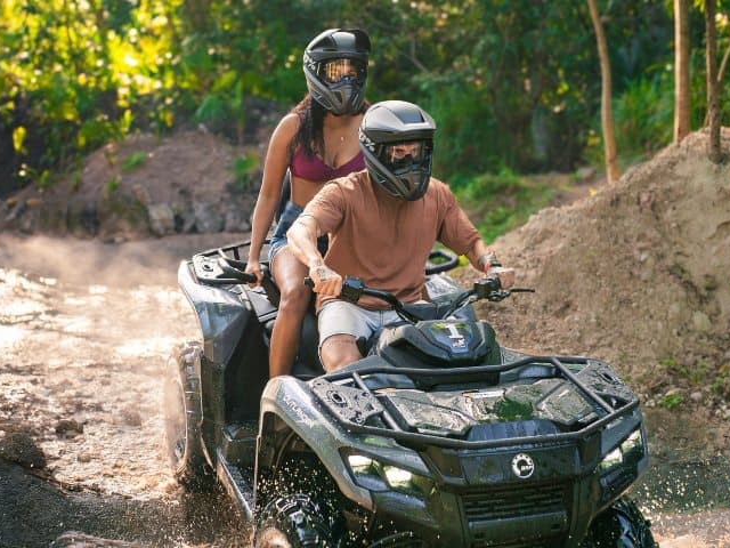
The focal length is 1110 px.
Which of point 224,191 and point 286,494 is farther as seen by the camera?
point 224,191

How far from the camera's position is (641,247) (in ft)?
25.7

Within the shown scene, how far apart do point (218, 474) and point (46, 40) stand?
39.8 ft

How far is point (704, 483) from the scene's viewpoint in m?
5.98

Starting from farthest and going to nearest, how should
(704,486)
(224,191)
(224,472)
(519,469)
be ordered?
(224,191) > (704,486) > (224,472) > (519,469)

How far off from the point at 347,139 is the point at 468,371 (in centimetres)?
217

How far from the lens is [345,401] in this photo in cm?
364

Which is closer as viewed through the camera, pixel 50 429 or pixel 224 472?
pixel 224 472

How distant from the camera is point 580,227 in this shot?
825 cm

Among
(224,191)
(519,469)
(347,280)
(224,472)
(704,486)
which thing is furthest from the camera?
(224,191)

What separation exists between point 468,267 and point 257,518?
538cm

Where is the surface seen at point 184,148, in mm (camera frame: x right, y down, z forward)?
(-2419, -1671, 14851)

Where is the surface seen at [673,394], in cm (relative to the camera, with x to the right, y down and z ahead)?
(195, 76, 700)

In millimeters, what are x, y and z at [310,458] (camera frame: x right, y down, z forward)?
(-198, 675, 4063)

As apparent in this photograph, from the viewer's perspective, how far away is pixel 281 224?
18.7 feet

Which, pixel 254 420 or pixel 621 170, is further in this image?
pixel 621 170

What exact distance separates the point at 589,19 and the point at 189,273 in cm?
832

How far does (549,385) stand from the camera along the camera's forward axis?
388 cm

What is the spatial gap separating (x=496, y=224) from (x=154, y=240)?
14.5 ft

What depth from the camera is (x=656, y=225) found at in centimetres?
791

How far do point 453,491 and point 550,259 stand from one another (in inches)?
196

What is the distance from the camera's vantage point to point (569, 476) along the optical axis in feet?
11.5

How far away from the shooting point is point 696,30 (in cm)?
1166
